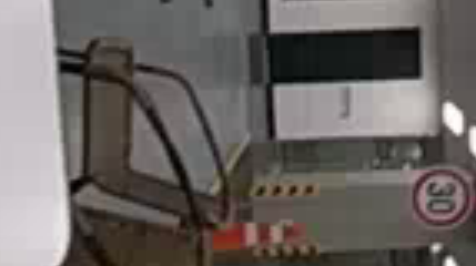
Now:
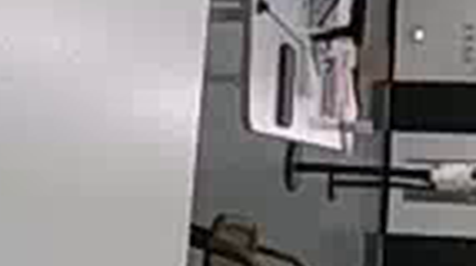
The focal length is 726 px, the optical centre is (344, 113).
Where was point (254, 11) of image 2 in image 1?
out of view
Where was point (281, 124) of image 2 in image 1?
out of view
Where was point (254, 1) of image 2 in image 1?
out of view
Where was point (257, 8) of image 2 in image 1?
out of view
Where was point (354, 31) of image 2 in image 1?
out of view
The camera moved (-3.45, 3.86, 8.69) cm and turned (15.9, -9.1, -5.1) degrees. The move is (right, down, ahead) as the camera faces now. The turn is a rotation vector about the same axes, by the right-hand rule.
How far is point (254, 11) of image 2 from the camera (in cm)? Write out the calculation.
Match in image 1: out of view, so can't triangulate
Estimated depth: about 119.0 cm
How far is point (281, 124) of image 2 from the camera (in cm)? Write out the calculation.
Match in image 1: out of view, so can't triangulate
Estimated depth: about 138.2 cm
